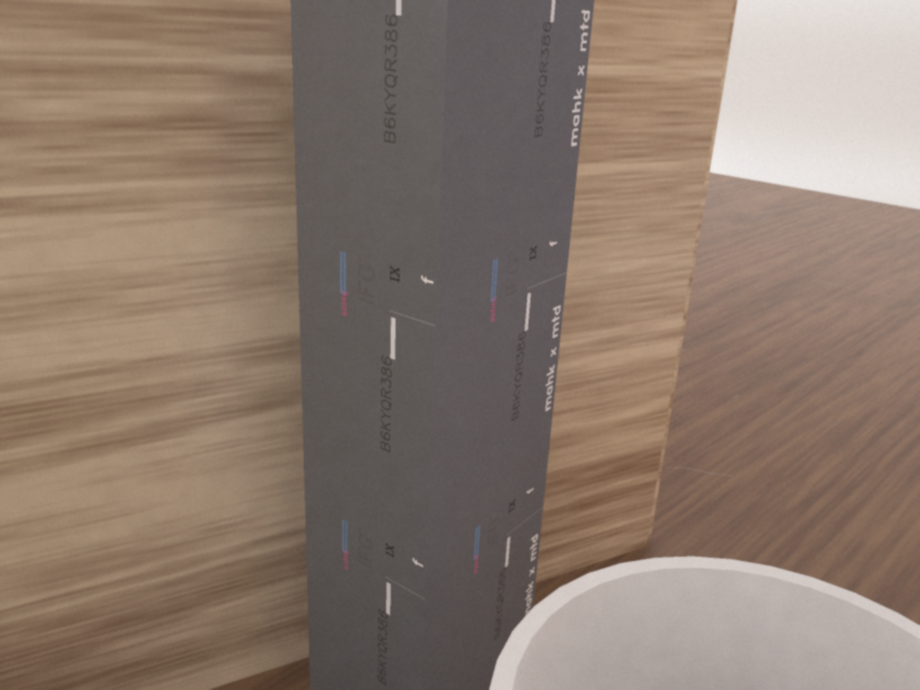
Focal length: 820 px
Depth-wise, which is further back, the point at <484, 555> or the point at <576, 659>? -> I'd go with the point at <484, 555>.
What's the spatial distance between the point at <827, 481> and the point at <350, 322> (centimetres)? -> About 27.4 cm.
What's the camera's distance to the point at <99, 129> (centimetres)? -> Somewhere near 17.1 cm.
Estimate depth: the point at <118, 47>. [centimetres] -> It's about 16.7 cm away.
What is the depth value of the point at <457, 660> (centimetres)? -> It's about 19.6 cm away.
Not the pixel distance, the real one: how far is the point at <484, 555> from the point at <99, 129> (centimetres)? -> That's roughly 12.6 cm.
What depth would a depth sensor at the camera report for the point at <827, 481> (centimetres)? -> It's 36.0 cm away.
Roughly how far is the point at <118, 47> from the point at <457, 660> in the actual scene (centimetres)? -> I'd say 15.5 cm.
